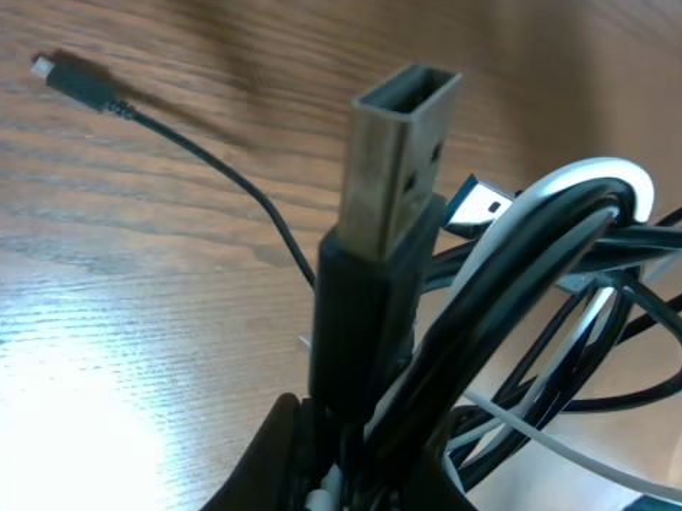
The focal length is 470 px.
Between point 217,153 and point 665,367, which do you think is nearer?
point 217,153

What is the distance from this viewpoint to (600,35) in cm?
36.6

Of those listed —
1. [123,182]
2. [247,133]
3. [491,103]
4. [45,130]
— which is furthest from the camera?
[491,103]

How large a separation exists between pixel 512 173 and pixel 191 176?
0.241 m

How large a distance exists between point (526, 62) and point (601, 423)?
19.37 inches

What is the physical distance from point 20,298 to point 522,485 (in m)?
0.528

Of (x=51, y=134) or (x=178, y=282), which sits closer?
(x=51, y=134)

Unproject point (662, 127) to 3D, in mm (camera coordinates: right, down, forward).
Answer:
(322, -128, 465)

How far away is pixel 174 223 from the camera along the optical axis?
22.4 cm

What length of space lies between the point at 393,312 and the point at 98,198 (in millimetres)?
175

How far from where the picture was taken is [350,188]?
67 millimetres

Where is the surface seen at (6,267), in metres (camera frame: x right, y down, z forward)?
(-0.137, 0.005, 0.191)

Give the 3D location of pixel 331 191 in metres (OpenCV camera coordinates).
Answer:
(-0.005, -0.037, 0.269)

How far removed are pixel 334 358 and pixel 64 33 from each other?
0.586 ft

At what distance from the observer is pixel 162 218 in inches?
8.69

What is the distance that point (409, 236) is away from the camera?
7.3cm

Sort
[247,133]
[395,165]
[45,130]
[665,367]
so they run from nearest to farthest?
[395,165] → [45,130] → [247,133] → [665,367]

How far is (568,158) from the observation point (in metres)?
0.390

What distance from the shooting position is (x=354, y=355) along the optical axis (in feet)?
0.250

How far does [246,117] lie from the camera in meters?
0.229

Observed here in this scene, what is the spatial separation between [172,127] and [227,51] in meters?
0.043

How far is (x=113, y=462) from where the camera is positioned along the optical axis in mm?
242

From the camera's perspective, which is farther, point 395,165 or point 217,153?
point 217,153
